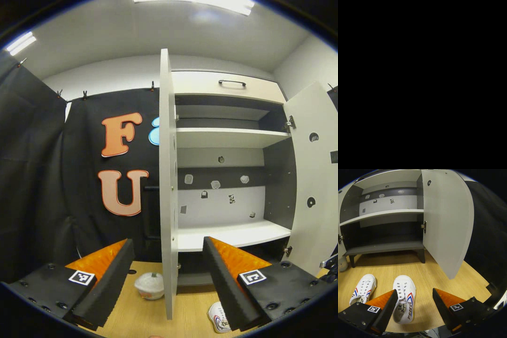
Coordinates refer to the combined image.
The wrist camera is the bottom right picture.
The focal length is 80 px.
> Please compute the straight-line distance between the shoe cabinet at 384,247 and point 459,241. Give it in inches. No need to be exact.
12 inches
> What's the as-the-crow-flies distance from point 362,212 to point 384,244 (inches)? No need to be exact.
18 inches
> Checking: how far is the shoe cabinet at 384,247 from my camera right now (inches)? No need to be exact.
13 inches
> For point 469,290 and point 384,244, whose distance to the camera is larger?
point 384,244
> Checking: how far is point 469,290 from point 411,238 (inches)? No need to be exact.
19 inches
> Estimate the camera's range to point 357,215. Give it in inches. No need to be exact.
14 inches
